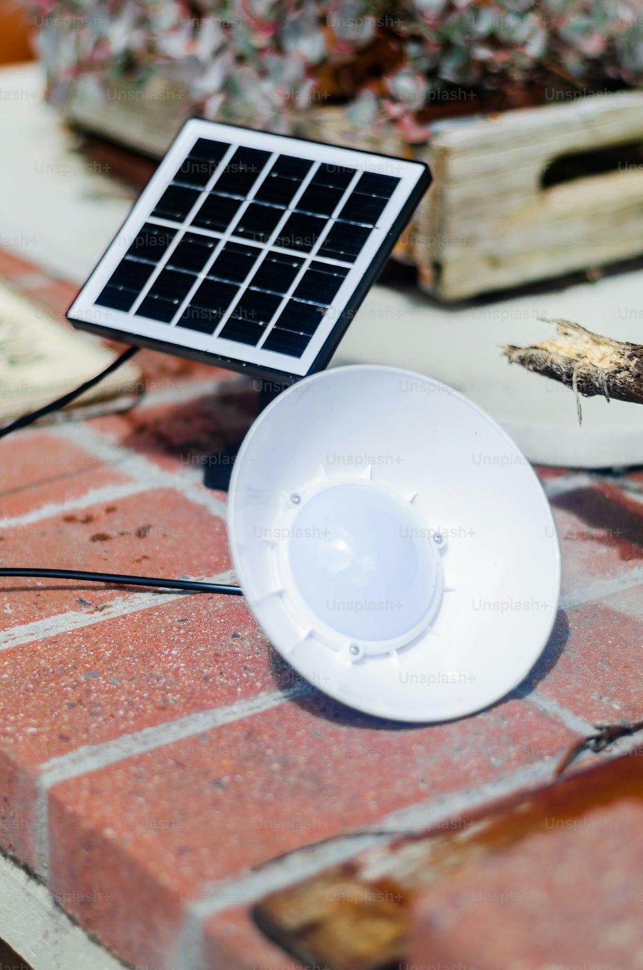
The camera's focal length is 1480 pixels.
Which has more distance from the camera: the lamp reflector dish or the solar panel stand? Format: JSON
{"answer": "solar panel stand"}
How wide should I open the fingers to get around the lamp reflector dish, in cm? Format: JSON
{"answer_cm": 17.1}
